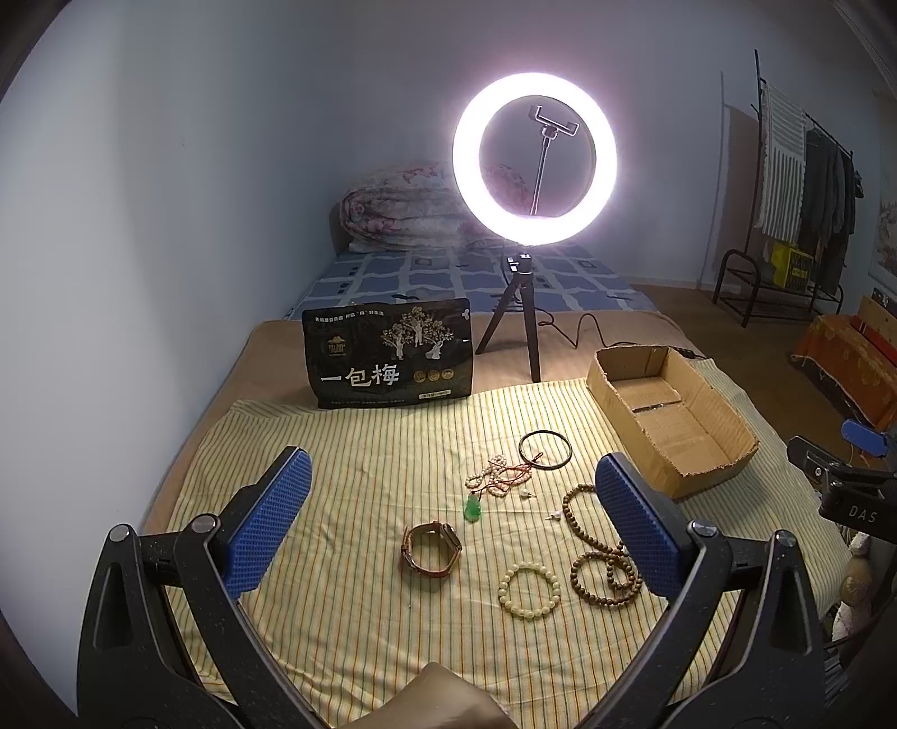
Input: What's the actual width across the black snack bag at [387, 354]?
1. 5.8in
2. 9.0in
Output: 1
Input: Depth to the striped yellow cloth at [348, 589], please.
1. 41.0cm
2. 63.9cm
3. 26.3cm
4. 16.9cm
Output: 3
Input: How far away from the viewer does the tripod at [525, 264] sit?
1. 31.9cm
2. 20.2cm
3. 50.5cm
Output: 3
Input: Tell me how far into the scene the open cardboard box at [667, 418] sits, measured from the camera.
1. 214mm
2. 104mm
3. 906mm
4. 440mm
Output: 4
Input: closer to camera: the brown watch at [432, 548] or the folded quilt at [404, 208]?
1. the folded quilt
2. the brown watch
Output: 2
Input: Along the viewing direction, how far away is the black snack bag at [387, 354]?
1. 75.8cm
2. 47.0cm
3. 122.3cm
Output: 2
